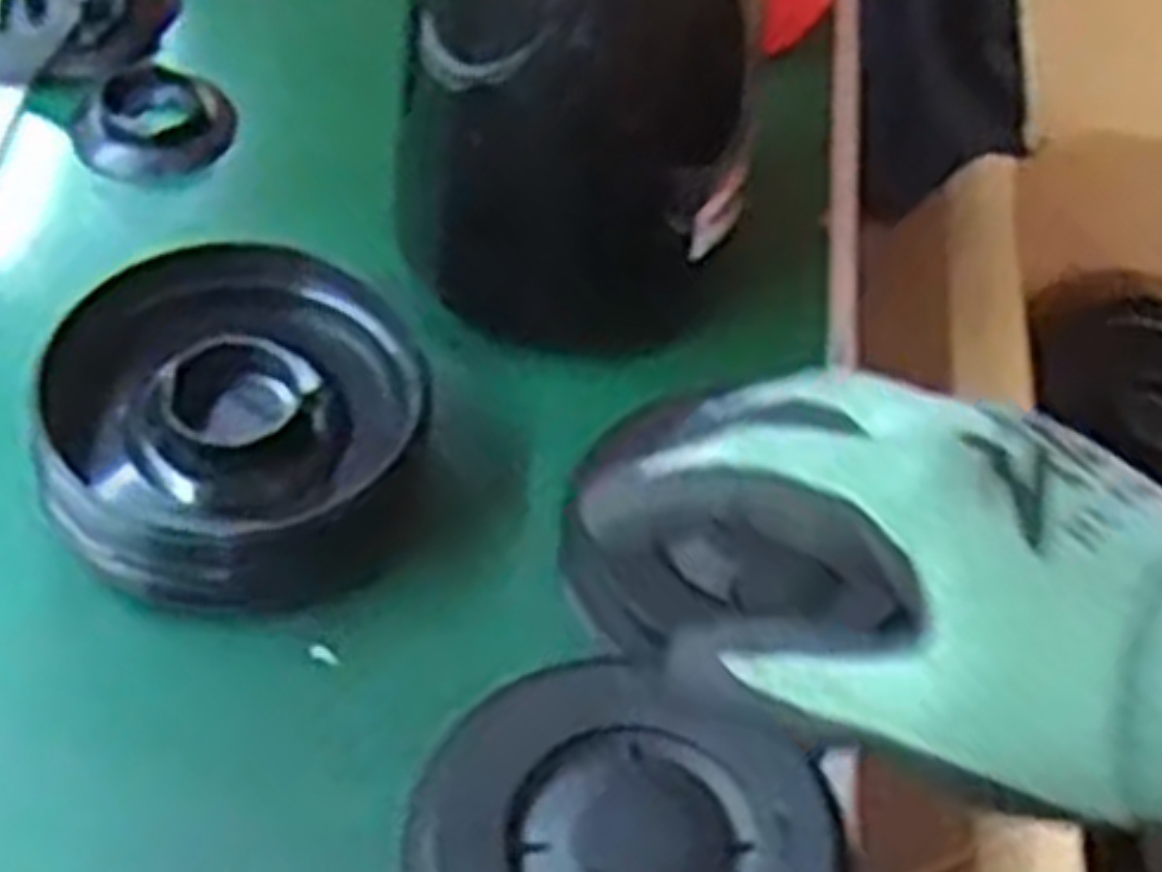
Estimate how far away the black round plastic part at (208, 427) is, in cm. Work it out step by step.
Edges: (37, 422), (429, 422)
True span ≈ 13.0 cm
Apparent span = 429 - 37 = 392 px
Focal length ≈ 1760 px
Distance = focal length * true span / apparent span = 1760 * 13.0 / 392 = 58.4 cm
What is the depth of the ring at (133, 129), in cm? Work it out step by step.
Edges: (67, 123), (238, 123)
True span ≈ 6.7 cm
Apparent span = 238 - 67 = 171 px
Distance = focal length * true span / apparent span = 1760 * 6.7 / 171 = 69.0 cm
